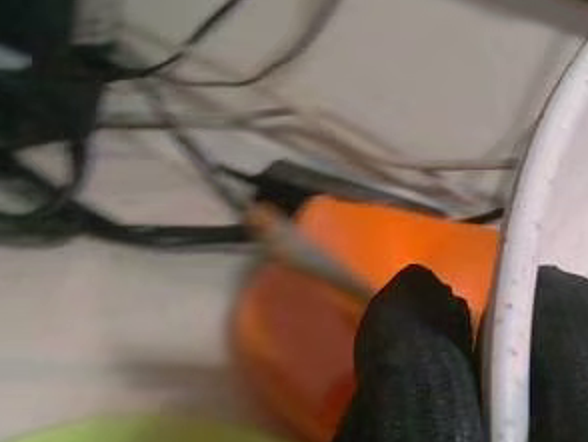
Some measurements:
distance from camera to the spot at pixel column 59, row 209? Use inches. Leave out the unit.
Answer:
16.9
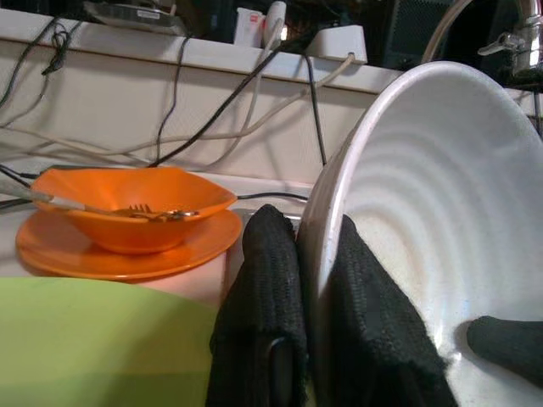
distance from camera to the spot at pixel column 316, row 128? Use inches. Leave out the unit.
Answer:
21.8
